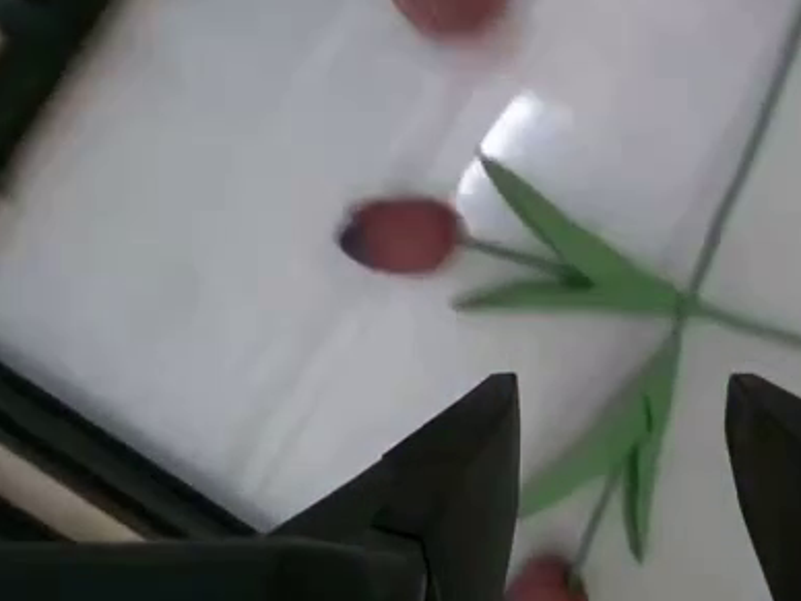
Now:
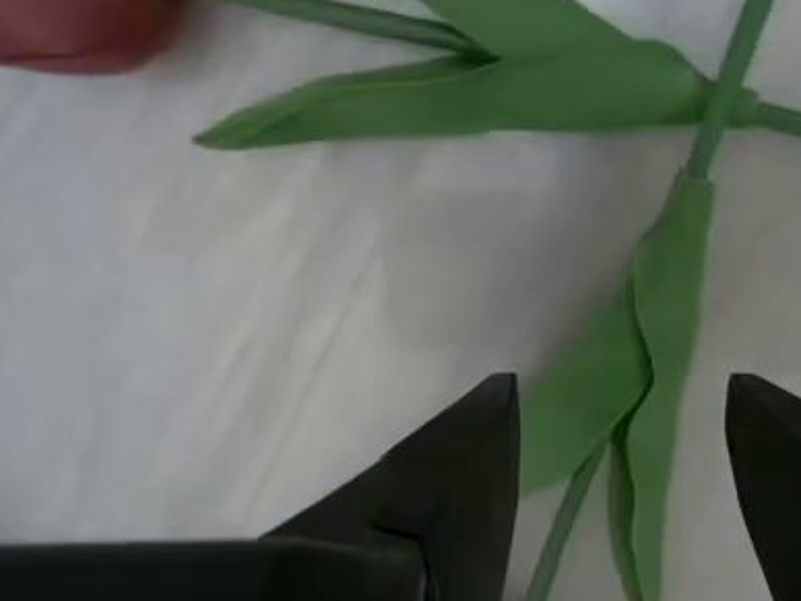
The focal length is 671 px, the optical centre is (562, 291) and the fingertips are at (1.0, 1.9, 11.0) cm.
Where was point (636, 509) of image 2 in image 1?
[640, 492]
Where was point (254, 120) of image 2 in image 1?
[475, 296]
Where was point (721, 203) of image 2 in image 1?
[685, 349]
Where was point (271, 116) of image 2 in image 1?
[483, 294]
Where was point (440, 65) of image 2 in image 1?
[564, 284]
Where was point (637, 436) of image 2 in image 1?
[643, 455]
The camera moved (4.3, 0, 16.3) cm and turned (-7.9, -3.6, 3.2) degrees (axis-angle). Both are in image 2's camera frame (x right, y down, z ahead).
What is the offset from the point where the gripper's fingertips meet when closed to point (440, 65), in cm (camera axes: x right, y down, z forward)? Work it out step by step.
In image 1: (564, 284)
Lens distortion: small
Corrected for the turn = (564, 284) rotated by (7.9, 3.6, -3.2) degrees = (604, 189)
Disparity in x = 604 - 440 = 164 px
Pixels from centre = 604 - 562 = 42 px
Depth = (focal length · move right - pixels from centre · move ahead) / disparity = (671 · 4.3 - 42 · 16.3) / 164 = (2885.3 - 684.6) / 164 = 2200.7 / 164 = 13.4 cm
Right of the camera = (x - centre x) · depth / focal length = (440 - 562) · 13.4 / 671 = -2.4 cm
Down from the camera = (y - centre y) · depth / focal length = (65 - 291) · 13.4 / 671 = -4.5 cm
From the fingertips = (right, down, depth) - fingertips = (-2.4, -4.5, 13.4) - (1.0, 1.9, 11.0) = (-3.4, -6.4, 2.4) cm
Between the fingers? no
